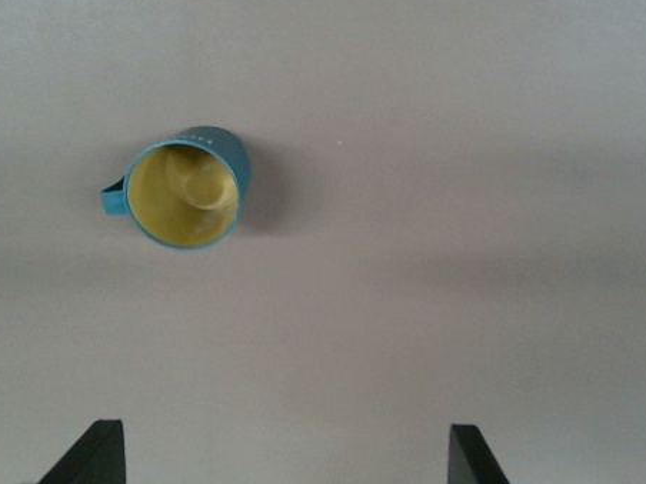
[request] Should the TCP slide left or right to align with the cup?
[reply] left
[request] What's the remaining forward stroke to the cup? Give it in cm. Digits only.
[reply] 33.6
[request] Point the gripper at the cup: going by the camera picture, up or down?
[reply] up
